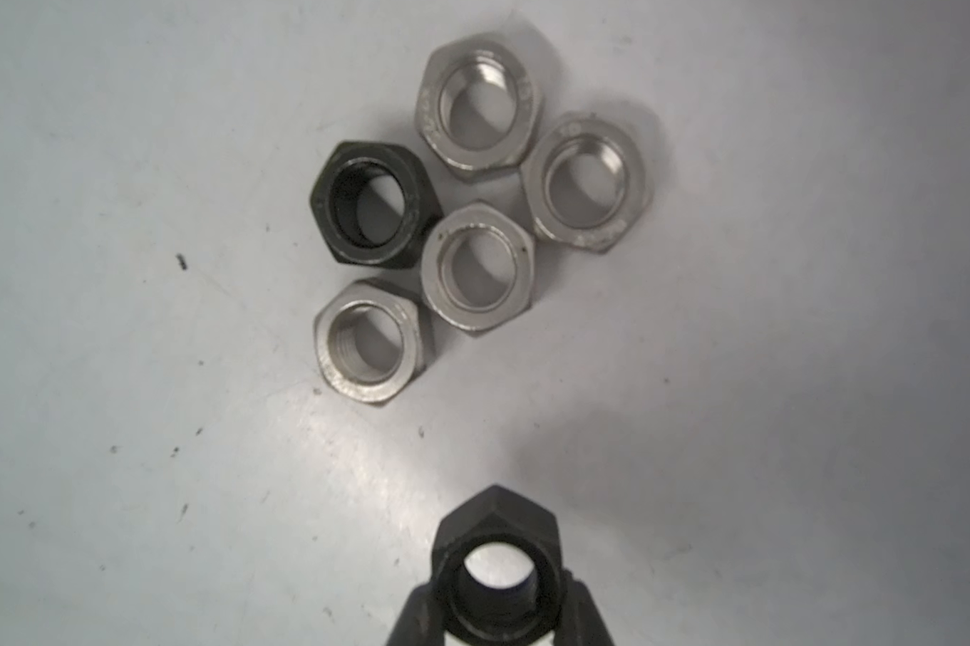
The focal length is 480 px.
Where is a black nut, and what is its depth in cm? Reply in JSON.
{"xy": [362, 160], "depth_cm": 9.2}
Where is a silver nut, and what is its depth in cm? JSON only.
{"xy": [476, 59], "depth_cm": 9.4}
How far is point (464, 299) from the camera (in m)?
0.103
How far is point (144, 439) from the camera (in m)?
0.119
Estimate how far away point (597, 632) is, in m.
0.078
